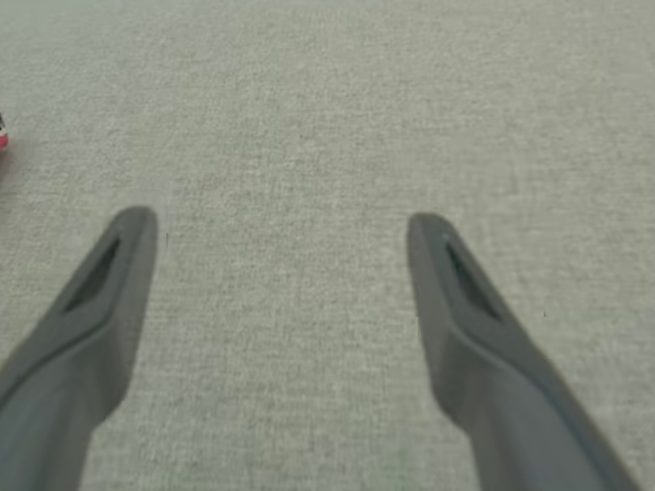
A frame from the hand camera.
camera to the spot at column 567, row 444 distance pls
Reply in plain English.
2.8in from the camera.

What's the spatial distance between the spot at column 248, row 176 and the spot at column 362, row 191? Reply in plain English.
Straight line: 1.6in.

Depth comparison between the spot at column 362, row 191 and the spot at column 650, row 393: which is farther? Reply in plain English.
The spot at column 362, row 191 lies farther out.

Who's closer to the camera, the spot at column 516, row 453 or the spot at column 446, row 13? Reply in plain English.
It's the spot at column 516, row 453.

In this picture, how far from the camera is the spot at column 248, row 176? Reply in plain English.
Close to 8.8in.

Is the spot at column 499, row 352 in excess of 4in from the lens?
No.

